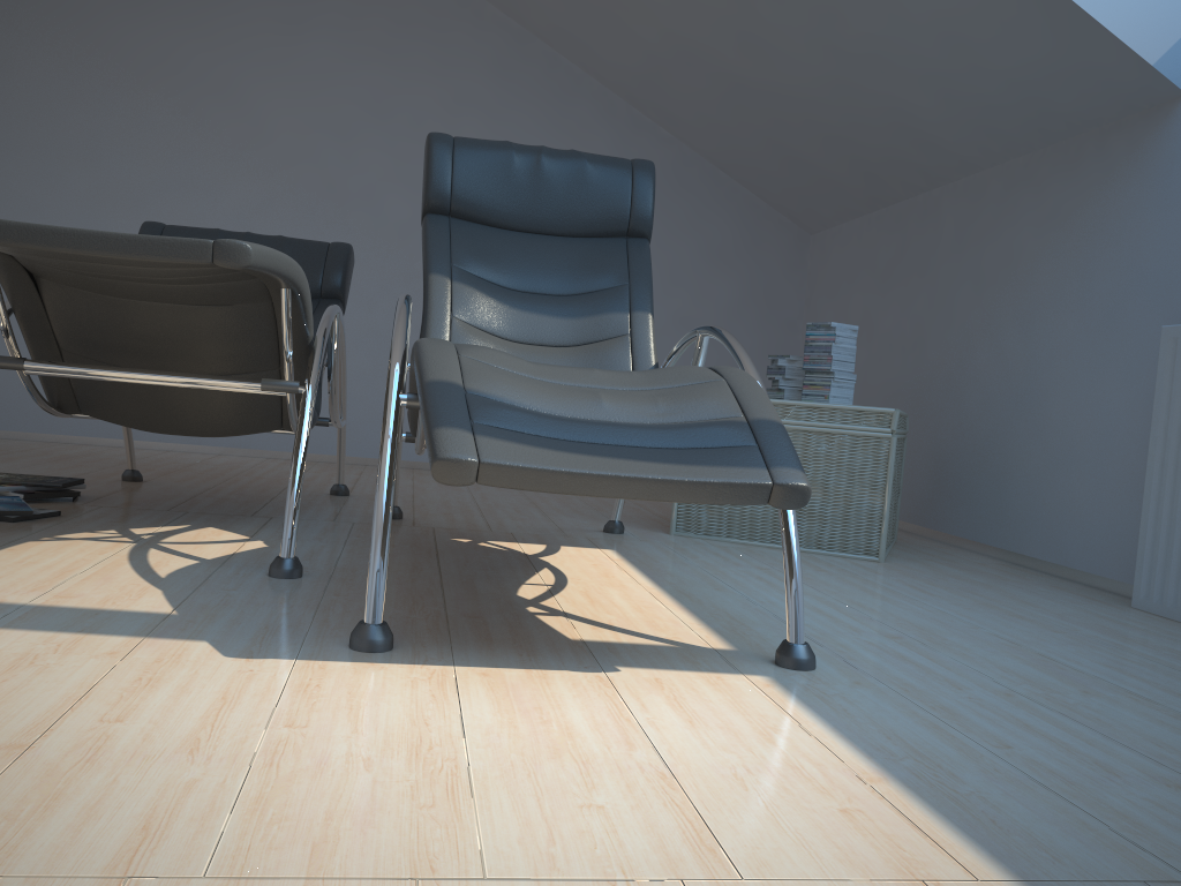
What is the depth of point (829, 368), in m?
3.607
